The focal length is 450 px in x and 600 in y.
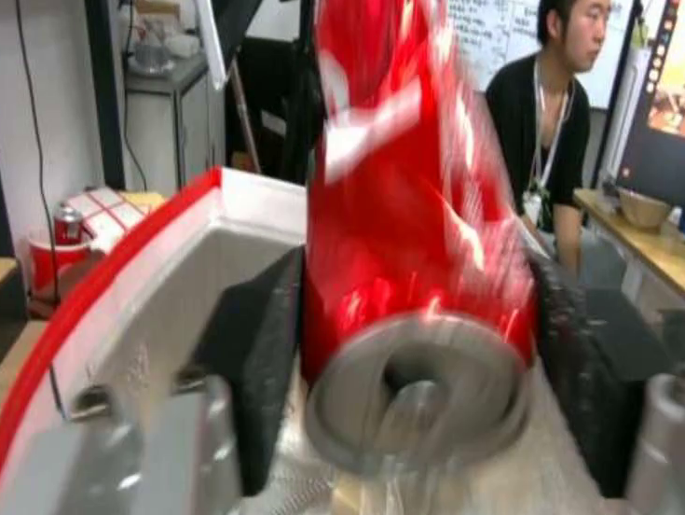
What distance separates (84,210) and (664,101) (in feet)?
4.701

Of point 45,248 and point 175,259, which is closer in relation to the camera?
point 175,259

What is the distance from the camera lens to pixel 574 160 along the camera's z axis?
5.293 ft

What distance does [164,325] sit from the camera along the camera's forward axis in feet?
0.845

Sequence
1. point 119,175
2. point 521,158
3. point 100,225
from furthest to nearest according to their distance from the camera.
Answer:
point 521,158 → point 119,175 → point 100,225

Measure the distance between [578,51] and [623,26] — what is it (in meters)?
1.344

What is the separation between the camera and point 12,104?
922 mm

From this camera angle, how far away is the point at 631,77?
2416 mm

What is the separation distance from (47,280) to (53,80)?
0.337 meters

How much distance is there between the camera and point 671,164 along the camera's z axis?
1.029 meters

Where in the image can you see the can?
[411, 204]

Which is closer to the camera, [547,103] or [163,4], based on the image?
[547,103]

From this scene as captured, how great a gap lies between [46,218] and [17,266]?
445 mm

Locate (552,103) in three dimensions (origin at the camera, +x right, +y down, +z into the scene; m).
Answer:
(0.728, -0.400, 1.518)

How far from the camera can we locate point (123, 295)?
22.2 cm

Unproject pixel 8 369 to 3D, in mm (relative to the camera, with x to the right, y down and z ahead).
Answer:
(-431, 109, 617)

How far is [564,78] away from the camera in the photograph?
4.807 ft

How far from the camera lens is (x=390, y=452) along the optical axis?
0.121 meters
